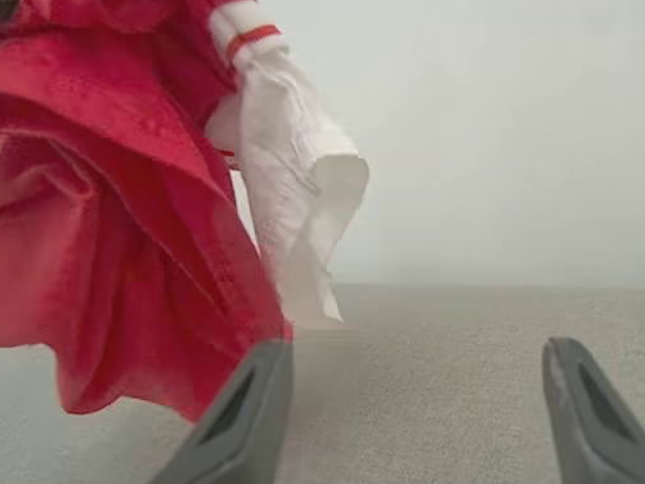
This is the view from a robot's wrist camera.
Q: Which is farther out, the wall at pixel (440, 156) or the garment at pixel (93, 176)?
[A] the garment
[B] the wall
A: [B] the wall
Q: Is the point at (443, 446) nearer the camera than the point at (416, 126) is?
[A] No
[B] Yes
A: [B] Yes
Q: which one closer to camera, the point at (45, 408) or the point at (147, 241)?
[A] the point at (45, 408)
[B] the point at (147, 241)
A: [B] the point at (147, 241)
